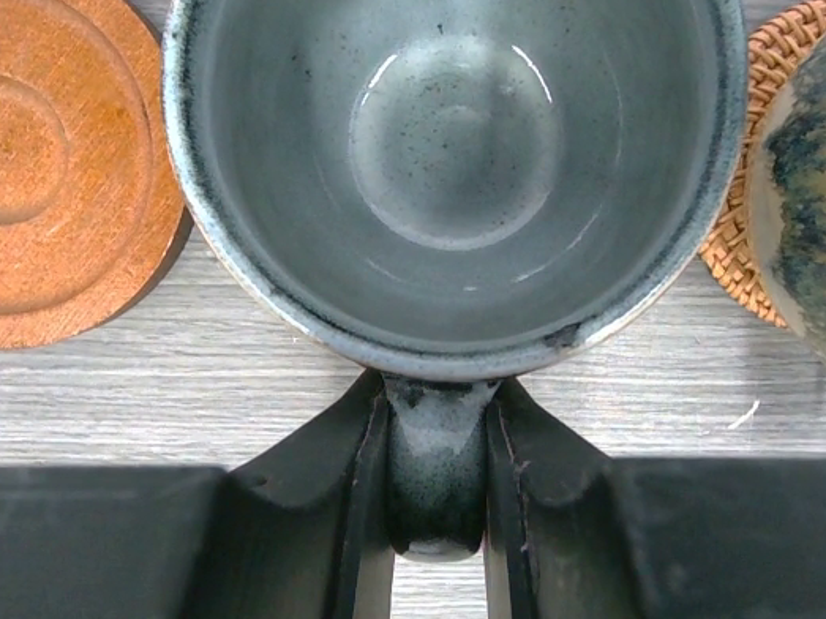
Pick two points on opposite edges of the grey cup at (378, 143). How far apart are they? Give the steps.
Actual span: about 8.4 cm
Edge pixels: (171, 143), (738, 143)
Span in pixels = 738 - 171 = 567 px
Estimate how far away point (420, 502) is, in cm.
10.4
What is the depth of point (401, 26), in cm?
12.7
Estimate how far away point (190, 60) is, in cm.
9.2
